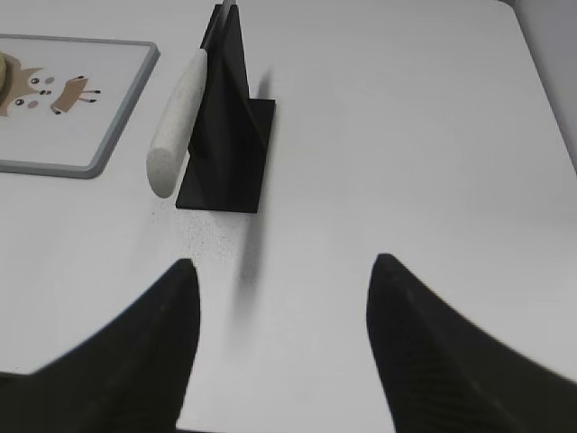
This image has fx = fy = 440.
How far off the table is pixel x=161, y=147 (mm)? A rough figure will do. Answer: Its height is 147 mm.
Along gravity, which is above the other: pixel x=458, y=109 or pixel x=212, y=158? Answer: Pixel x=212, y=158 is higher.
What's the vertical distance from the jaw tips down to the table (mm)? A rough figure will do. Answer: I'd estimate 229 mm.
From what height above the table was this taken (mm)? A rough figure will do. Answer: It's 342 mm up.
